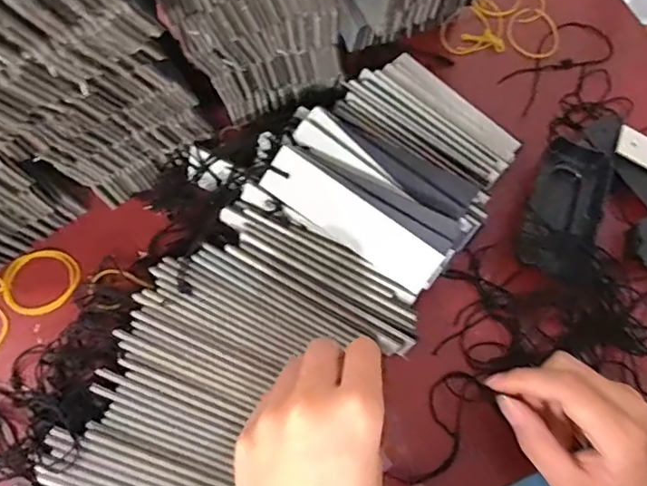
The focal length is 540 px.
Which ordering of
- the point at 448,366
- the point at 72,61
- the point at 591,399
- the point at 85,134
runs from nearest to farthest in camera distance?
the point at 72,61, the point at 591,399, the point at 85,134, the point at 448,366

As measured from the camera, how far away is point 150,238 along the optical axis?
1.292 feet

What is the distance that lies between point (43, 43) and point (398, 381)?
275 millimetres

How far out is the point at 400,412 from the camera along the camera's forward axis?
354mm

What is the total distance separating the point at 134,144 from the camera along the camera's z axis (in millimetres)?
362

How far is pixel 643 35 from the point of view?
1.531ft

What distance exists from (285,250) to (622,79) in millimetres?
359

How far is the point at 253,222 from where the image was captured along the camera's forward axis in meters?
0.36

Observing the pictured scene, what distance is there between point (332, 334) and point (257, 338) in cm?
4.6

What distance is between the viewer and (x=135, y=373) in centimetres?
33.3

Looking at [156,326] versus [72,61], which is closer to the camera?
[72,61]

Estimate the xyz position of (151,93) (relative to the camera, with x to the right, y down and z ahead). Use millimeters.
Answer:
(-102, -89, 325)

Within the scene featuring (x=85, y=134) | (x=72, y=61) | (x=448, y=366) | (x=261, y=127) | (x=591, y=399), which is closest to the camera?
(x=72, y=61)

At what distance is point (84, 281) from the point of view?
14.97 inches

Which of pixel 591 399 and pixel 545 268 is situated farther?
pixel 545 268

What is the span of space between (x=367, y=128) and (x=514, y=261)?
14.1cm

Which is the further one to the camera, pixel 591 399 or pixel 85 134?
pixel 85 134

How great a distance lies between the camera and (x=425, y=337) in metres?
0.37

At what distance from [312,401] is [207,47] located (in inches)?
8.62

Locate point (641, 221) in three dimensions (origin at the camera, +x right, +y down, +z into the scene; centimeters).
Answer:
(23.3, -1.5, 38.2)

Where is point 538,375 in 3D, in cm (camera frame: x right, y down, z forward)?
(12.0, 7.4, 29.7)

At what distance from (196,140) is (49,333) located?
0.16 metres

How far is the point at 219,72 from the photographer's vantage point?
36.3 cm
